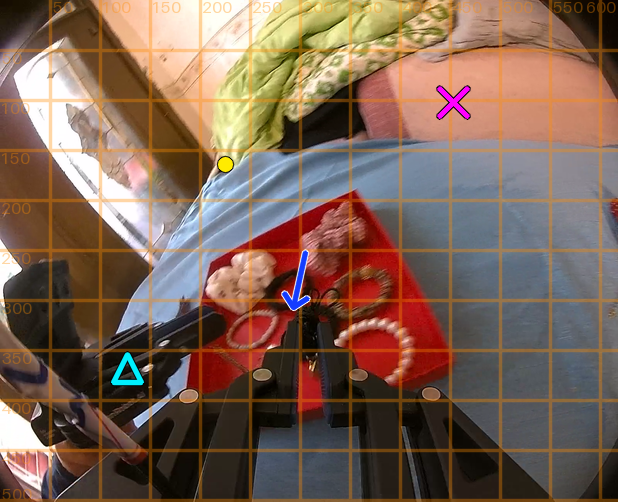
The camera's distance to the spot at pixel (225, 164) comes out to 30.0 in.
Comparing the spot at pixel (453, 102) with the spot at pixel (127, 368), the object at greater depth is the spot at pixel (453, 102).
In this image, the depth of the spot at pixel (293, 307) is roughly 9.8 in.
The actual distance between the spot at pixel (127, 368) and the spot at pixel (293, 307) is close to 6.8 in.
